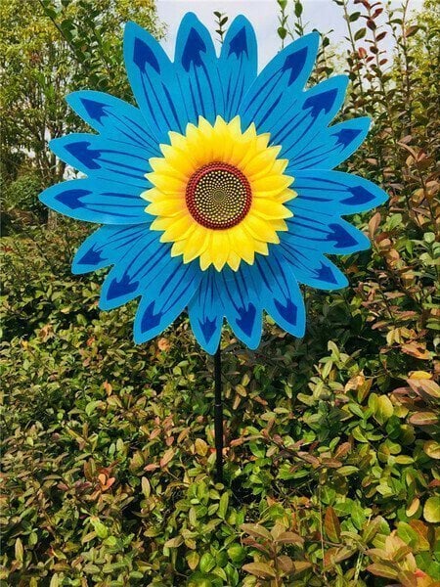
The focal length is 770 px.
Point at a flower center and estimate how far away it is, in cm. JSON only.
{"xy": [218, 196], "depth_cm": 80.8}
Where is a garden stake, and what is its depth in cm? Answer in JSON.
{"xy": [216, 185], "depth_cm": 80.7}
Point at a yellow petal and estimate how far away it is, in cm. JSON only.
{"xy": [242, 243], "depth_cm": 81.4}
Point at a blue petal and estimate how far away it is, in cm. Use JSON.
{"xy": [154, 82], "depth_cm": 82.5}
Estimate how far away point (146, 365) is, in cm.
120.4
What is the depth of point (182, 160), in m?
0.806
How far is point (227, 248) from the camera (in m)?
0.816
